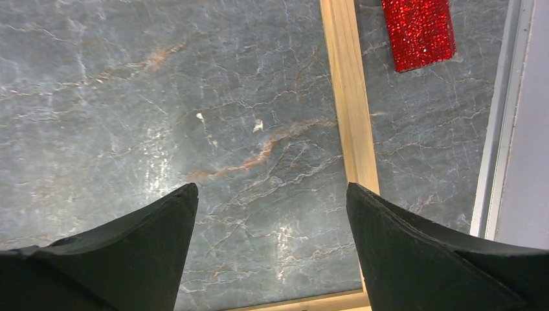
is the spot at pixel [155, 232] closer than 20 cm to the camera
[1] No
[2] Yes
2
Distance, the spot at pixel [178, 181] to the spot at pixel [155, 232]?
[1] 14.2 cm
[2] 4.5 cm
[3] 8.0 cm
1
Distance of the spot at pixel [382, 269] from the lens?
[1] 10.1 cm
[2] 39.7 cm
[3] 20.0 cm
1
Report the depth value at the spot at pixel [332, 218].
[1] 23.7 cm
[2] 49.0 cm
1
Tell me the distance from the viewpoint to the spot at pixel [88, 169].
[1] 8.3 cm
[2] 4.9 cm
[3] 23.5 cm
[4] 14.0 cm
3
